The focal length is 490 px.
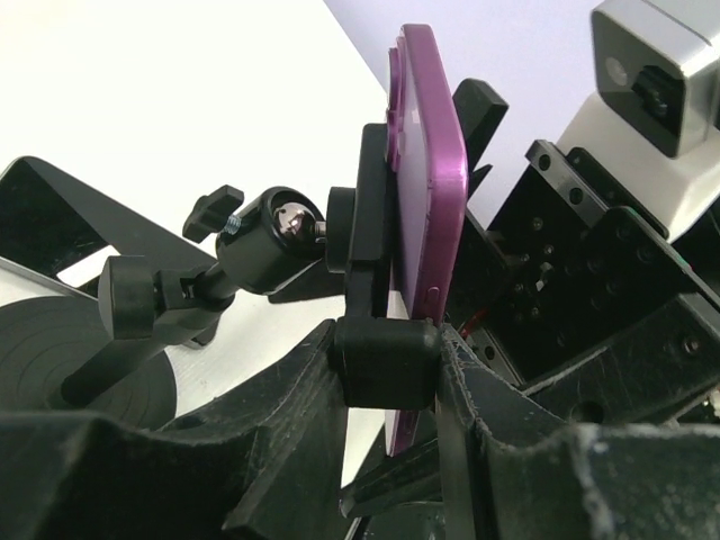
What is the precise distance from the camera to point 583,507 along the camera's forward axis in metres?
0.029

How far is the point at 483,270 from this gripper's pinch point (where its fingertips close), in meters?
0.056

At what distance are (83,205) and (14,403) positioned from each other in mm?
126

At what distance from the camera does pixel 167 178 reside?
37.5 centimetres

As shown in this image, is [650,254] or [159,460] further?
[650,254]

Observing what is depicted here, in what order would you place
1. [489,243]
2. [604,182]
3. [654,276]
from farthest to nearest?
[489,243], [604,182], [654,276]

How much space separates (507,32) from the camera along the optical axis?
66.8 centimetres

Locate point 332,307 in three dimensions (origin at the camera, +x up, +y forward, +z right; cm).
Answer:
(-3.4, 44.4, -2.4)

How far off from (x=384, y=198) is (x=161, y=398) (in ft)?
0.695

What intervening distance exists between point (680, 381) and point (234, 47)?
503mm

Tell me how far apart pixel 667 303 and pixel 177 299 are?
156 millimetres

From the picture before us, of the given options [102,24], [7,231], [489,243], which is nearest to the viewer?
[489,243]

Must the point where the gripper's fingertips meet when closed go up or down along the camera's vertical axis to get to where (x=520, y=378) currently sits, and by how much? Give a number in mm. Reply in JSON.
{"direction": "down", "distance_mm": 22}

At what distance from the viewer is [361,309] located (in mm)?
126

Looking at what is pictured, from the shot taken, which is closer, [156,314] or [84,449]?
[84,449]

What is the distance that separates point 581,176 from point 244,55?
1.425 feet

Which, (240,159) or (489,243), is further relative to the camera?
(240,159)

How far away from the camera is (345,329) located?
11.3 cm

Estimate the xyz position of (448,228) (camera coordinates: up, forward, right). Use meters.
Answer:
(0.008, 0.095, 0.018)

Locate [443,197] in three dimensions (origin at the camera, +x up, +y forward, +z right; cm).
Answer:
(1.4, 9.1, 1.6)

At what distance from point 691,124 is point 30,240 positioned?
1.032ft

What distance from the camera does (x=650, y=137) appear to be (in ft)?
0.481

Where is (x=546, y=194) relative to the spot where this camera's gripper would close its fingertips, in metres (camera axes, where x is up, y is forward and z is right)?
(0.047, 0.028, 0.060)

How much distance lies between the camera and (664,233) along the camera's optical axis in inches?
5.93

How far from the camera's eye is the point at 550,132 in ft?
2.301

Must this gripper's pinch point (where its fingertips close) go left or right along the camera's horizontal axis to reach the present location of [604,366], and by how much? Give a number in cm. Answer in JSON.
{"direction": "right", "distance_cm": 6.2}

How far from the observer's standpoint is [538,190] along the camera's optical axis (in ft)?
0.591
